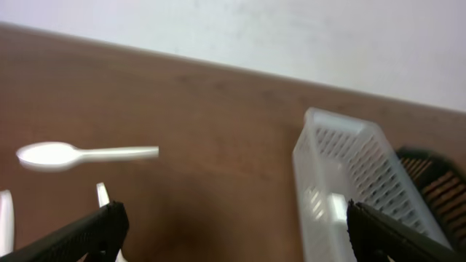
Q: Align with the white spoon handle at pixel (140, 152): left or right?
A: left
Q: Find the depth of the white spoon handle at pixel (140, 152). Give it in meters.
A: 0.352 m
